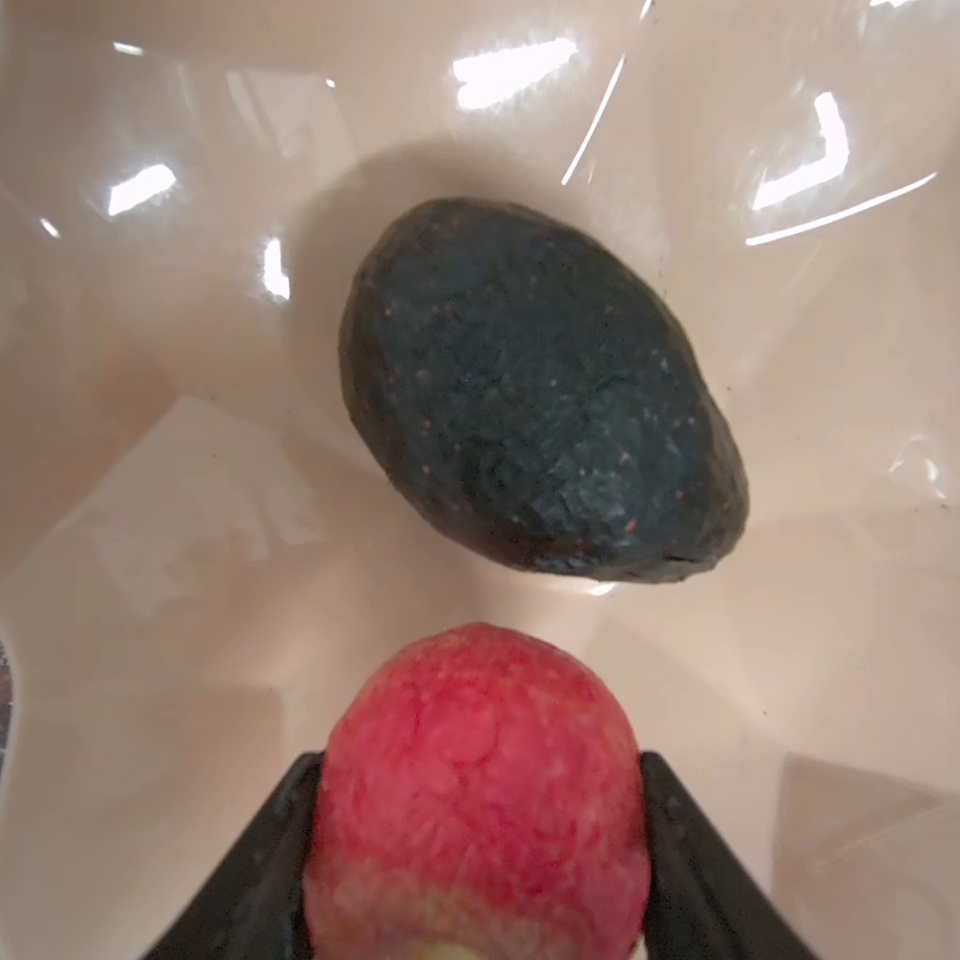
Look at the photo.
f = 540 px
In this picture, how far from the camera is the avocado? A rough figure will do. 3 in.
Could you work out the distance between the red apple at (478, 848) and the avocado at (530, 405)? A rough figure will do. 2 in.
Is the avocado small enough across to fit a 1 in opening? No.
Estimate the distance between the camera and the red apple. A rough figure will do. 3 in.
